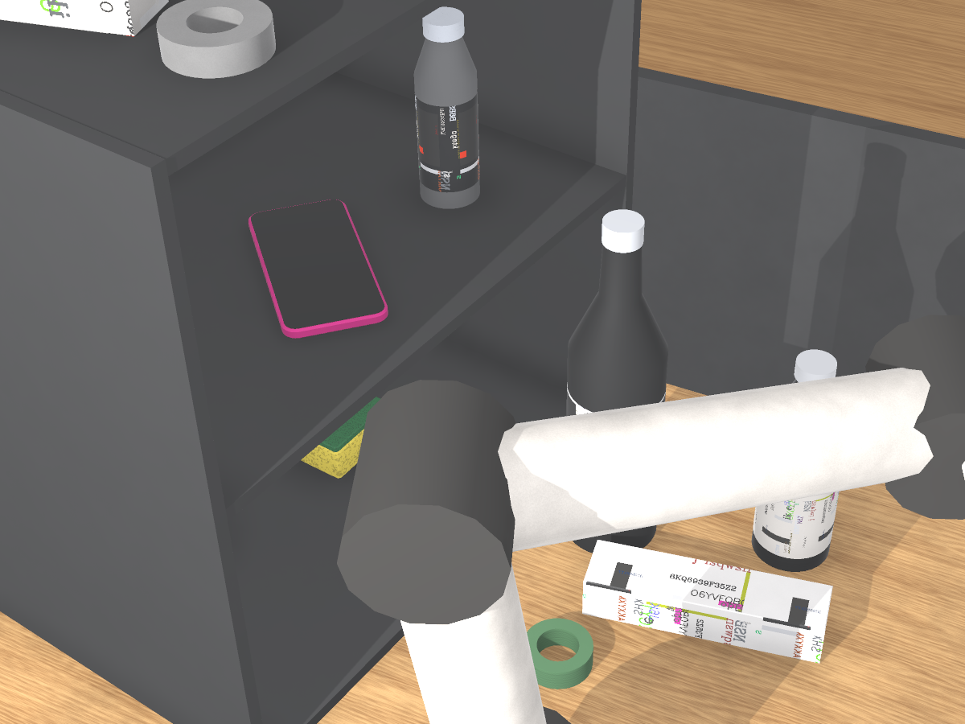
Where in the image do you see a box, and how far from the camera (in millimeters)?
[707, 600], 1185 millimeters

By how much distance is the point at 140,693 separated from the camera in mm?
1160

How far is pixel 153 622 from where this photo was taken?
3.541ft

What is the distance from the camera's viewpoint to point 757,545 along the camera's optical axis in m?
1.267

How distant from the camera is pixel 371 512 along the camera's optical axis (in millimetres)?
754

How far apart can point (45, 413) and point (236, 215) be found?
262 mm

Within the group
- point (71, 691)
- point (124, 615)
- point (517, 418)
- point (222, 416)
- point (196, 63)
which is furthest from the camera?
point (517, 418)

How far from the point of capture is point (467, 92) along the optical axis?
1.152 meters

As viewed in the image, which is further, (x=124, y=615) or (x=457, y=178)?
(x=457, y=178)

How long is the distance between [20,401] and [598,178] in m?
0.479

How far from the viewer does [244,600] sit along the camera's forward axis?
1232 millimetres

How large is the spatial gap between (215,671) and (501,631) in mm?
301

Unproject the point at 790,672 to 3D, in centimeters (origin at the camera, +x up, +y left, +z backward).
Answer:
(-23.3, -23.1, -117.8)

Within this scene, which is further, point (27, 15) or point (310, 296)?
point (310, 296)

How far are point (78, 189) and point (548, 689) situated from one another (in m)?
0.539

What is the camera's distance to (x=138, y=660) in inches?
44.48

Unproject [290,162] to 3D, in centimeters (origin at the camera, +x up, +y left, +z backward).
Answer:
(16.0, 15.5, -126.6)

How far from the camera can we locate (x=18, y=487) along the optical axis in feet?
3.594
